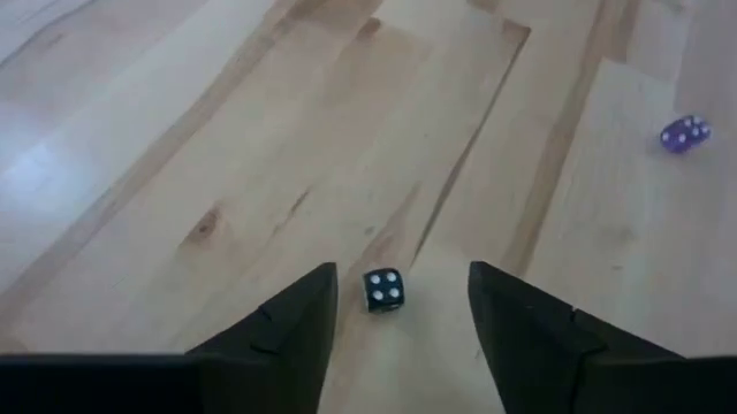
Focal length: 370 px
<question>If the hand keeps moving straight where it points, how far until the fingertips are level with the small black die at <386, 291>? I need it in cm. Digits only.</question>
<answer>2.6</answer>
<question>wrist camera vertical offset from the tool axis to the small black die at <386, 291>
I need it in cm. Digits only. Positive means up.</question>
<answer>-2.2</answer>
<question>How much lateral travel brings the tool tip in line with the small black die at <386, 291>? I need it in cm. Digits only. Use signs: + is right.</question>
<answer>-0.5</answer>
